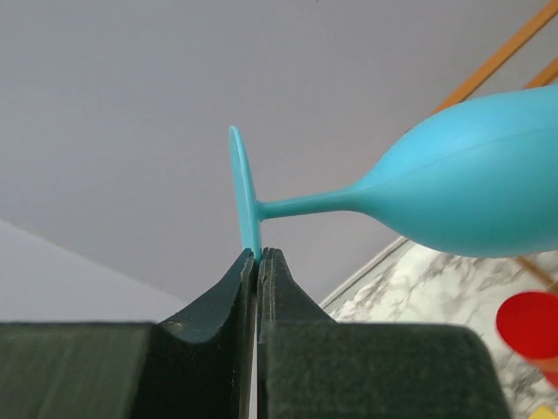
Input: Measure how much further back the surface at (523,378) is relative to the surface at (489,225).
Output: 39.4 centimetres.
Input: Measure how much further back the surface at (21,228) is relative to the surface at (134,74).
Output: 8.3 centimetres.
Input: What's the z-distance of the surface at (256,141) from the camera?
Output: 62.8 centimetres.
